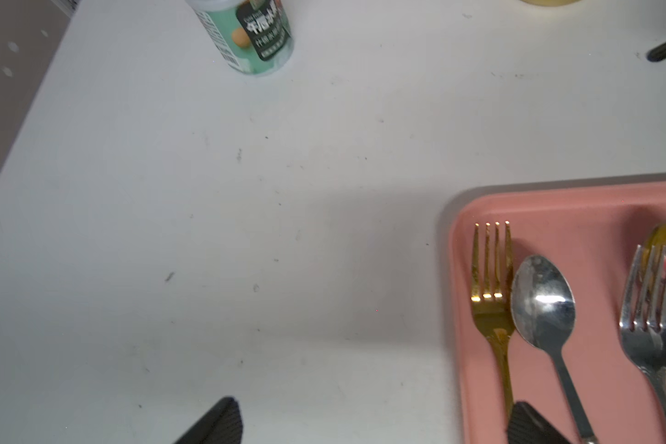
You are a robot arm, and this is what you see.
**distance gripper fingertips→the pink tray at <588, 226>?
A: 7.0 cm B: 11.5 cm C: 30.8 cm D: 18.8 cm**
D: 18.8 cm

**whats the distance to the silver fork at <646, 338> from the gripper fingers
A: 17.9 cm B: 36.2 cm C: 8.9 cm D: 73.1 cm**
A: 17.9 cm

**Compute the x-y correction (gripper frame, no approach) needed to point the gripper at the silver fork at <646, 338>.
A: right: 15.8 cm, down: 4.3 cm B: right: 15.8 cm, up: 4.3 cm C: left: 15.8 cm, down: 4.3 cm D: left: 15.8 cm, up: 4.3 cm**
A: right: 15.8 cm, down: 4.3 cm

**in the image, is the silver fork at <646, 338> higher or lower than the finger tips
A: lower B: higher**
B: higher

